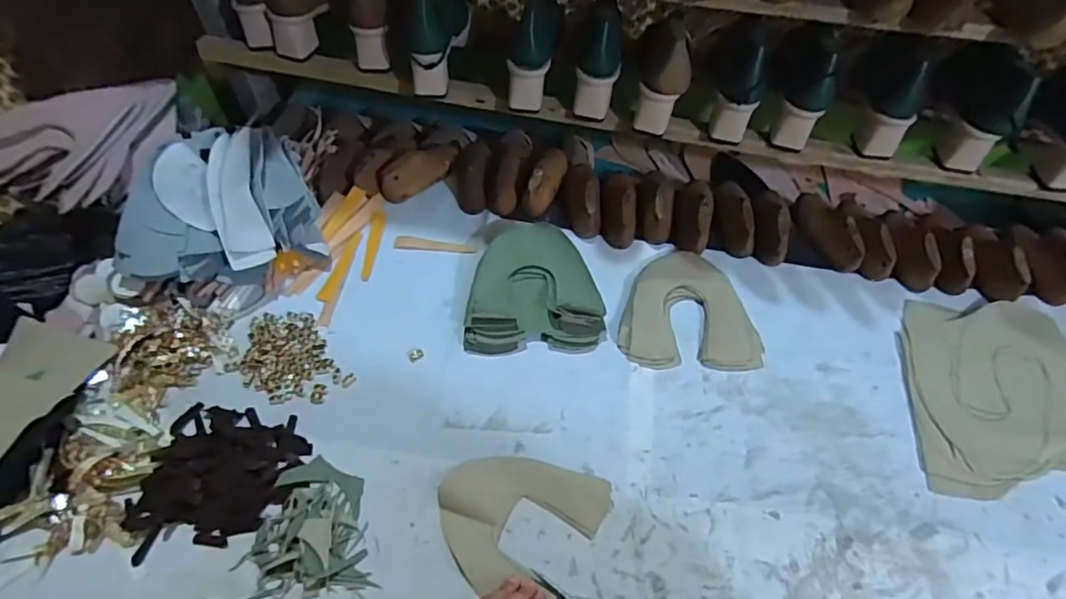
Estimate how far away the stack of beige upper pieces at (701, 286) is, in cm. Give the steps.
Edges: (616, 343), (762, 343)
Actual span ≈ 18.8 cm
Apparent span = 762 − 616 = 146 px
Focal length ≈ 570 px
Distance from the camera = focal length × actual span / apparent span = 570 × 18.8 / 146 = 73.4 cm
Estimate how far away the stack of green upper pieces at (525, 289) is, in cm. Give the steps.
Edges: (465, 309), (605, 309)
Actual span ≈ 18.2 cm
Apparent span = 605 − 465 = 140 px
Distance from the camera = focal length × actual span / apparent span = 570 × 18.2 / 140 = 74.1 cm
